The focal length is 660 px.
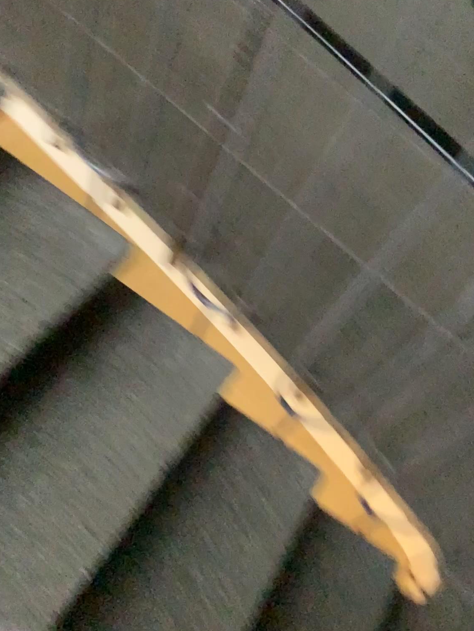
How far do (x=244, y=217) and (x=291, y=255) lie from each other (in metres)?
0.21

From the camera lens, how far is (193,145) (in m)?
2.33

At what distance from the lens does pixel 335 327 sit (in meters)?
2.00

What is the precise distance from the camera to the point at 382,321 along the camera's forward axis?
2.13 meters

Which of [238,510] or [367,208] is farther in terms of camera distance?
[367,208]

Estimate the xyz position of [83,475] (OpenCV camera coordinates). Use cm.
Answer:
(-27, 28, 118)

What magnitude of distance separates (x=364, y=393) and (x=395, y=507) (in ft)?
1.09

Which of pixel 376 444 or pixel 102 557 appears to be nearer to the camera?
pixel 102 557

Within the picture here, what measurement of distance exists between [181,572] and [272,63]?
6.88 ft

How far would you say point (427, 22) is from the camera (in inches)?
129

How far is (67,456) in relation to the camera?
1.18 meters

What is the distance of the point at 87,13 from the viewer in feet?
8.51

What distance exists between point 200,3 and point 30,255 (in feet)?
6.59

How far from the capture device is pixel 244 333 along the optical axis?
2031mm

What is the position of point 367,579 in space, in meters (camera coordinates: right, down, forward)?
(0.30, 0.61, 1.56)

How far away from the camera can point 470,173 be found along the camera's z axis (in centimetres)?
270

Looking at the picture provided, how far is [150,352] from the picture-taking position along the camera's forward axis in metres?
1.34

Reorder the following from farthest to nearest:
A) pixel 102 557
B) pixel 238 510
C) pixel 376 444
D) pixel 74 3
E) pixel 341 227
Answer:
1. pixel 74 3
2. pixel 341 227
3. pixel 376 444
4. pixel 238 510
5. pixel 102 557

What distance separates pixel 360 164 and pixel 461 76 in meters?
1.00

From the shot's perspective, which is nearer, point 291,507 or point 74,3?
point 291,507

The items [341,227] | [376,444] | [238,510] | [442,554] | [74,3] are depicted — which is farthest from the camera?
[74,3]

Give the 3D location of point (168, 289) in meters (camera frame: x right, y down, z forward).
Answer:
(-0.14, -0.05, 1.41)

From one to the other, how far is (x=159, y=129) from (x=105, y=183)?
0.60 m
